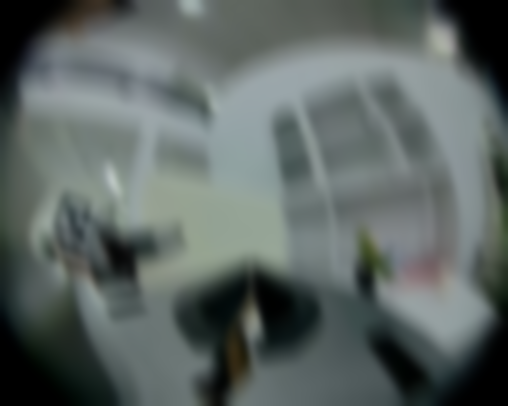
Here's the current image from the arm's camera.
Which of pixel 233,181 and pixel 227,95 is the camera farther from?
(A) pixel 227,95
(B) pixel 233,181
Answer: A
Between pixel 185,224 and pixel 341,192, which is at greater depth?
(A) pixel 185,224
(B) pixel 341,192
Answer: B
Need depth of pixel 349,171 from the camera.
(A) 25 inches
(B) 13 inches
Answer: A
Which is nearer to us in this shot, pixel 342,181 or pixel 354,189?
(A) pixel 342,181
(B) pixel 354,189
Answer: B
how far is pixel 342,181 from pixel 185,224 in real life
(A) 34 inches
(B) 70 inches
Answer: A
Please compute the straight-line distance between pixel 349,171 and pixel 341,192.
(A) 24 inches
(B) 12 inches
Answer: B
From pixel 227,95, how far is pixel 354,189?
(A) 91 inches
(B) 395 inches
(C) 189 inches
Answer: A
